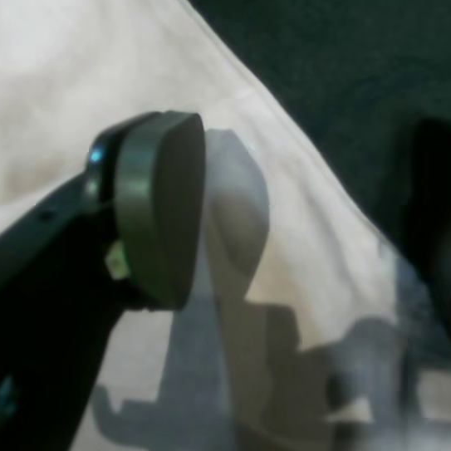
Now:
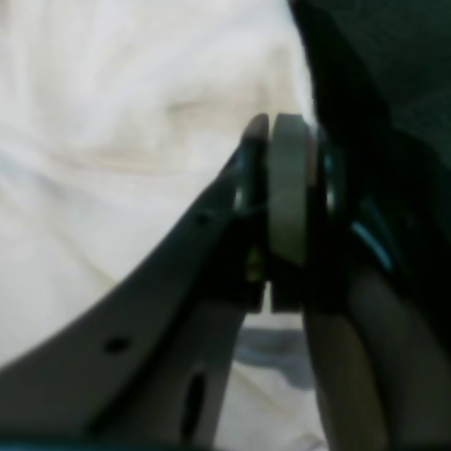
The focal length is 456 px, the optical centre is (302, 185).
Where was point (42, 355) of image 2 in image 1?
on the gripper
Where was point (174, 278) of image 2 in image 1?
on the gripper
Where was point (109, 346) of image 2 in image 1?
on the gripper
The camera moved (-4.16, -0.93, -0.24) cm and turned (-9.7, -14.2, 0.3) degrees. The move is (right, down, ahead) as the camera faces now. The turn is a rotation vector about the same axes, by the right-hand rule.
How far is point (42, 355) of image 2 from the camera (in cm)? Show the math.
Match in image 1: it moves with the camera, so can't triangulate
Estimated depth ≈ 5.5 cm
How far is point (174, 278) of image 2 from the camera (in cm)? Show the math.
Match in image 1: it moves with the camera, so can't triangulate
Estimated depth ≈ 7.0 cm
